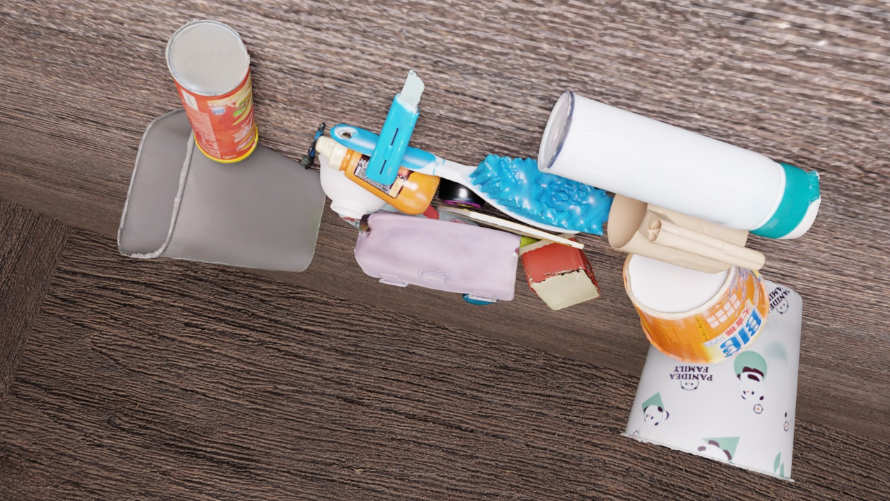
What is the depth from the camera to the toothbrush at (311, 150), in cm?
80.9
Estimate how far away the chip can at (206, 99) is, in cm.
64.8
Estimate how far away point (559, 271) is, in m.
0.910
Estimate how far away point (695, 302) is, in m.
0.680
